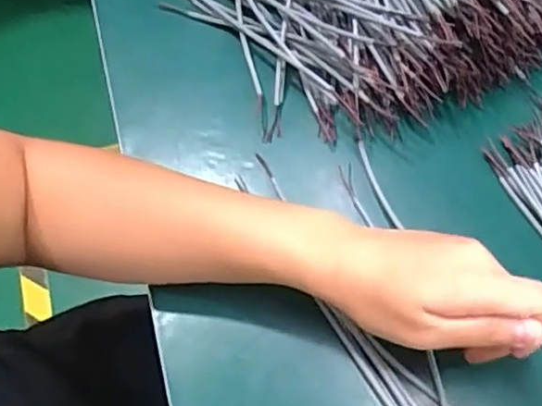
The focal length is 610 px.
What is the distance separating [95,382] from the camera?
20.34 inches

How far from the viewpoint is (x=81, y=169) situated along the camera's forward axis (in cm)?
42.5

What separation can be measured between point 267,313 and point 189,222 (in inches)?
3.14

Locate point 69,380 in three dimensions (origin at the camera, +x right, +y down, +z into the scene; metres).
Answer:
(-0.145, 0.132, 0.506)

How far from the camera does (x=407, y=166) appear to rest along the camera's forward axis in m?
0.463

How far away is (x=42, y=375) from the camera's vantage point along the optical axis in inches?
19.59

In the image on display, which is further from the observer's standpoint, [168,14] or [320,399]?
[168,14]

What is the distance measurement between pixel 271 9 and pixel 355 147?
148mm

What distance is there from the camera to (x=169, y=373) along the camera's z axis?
16.01 inches

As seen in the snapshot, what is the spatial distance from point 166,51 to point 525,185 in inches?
12.92

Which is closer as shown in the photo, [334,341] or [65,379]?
[334,341]

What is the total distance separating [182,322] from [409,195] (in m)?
0.186

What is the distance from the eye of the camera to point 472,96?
0.462 meters

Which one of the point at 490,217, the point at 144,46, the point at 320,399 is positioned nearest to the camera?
the point at 320,399

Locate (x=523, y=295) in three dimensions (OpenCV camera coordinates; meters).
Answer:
(0.132, 0.049, 0.301)

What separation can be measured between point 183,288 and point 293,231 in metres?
0.100

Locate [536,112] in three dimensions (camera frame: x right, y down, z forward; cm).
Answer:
(20.7, -7.2, 44.5)

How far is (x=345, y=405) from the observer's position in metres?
0.378

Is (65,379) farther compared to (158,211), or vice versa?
(65,379)

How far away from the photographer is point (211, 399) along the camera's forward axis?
39.5 centimetres

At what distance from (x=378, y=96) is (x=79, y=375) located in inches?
12.38

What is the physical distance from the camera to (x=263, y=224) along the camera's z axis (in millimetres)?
382

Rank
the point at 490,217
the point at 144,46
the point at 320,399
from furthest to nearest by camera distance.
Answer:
the point at 144,46, the point at 490,217, the point at 320,399
